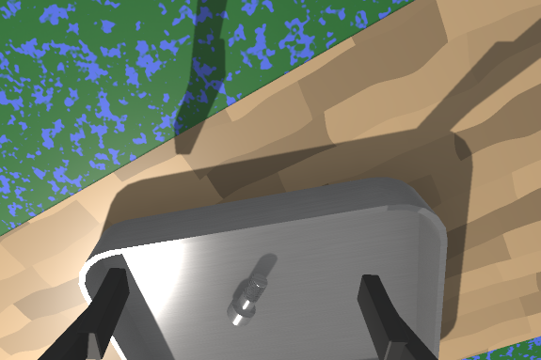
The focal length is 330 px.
[INFO] required lateral move for the tray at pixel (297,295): Right.
[INFO] fingertip-to-bolt distance: 54 mm.
[INFO] in-plane offset from the gripper's centerline to the spot at pixel (70,0): Left by 73 mm, up by 113 mm.
